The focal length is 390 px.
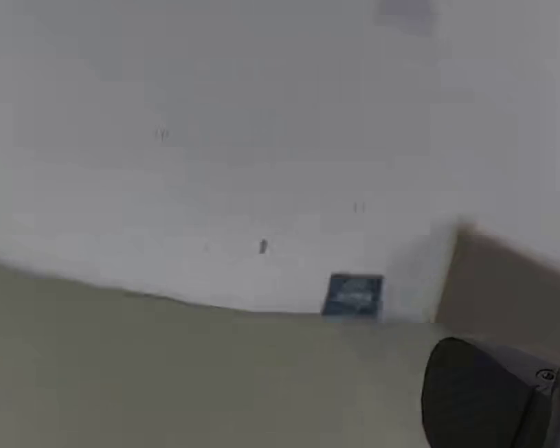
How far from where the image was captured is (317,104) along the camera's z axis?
3.469ft

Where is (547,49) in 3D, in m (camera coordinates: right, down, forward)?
(0.986, -0.548, 1.107)

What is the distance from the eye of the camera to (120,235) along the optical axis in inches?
42.23

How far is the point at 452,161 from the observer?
114.7cm

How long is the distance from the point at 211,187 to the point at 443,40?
0.840 meters

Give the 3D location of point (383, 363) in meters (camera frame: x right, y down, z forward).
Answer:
(0.246, 0.328, 0.874)

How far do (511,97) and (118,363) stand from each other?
134.7 centimetres

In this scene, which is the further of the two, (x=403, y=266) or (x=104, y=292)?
(x=403, y=266)

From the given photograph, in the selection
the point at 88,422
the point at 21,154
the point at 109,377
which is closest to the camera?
the point at 88,422

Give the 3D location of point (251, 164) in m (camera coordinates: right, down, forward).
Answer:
(-0.079, -0.164, 1.074)

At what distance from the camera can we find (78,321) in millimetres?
818

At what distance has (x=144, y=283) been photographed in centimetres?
111.4

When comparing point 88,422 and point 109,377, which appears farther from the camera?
point 109,377

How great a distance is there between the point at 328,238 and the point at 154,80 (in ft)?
2.217

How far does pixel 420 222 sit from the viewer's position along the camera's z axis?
1.179 meters

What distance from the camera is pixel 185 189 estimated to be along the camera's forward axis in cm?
106.8

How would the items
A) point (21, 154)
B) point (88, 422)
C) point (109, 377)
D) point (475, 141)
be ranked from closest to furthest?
1. point (88, 422)
2. point (109, 377)
3. point (21, 154)
4. point (475, 141)

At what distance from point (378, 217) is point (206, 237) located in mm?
507

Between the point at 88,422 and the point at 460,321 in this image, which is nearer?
the point at 88,422

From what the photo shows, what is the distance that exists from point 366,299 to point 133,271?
0.714 m

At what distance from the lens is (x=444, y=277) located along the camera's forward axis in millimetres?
1207

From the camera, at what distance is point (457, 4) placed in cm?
103.8

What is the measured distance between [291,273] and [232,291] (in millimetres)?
181
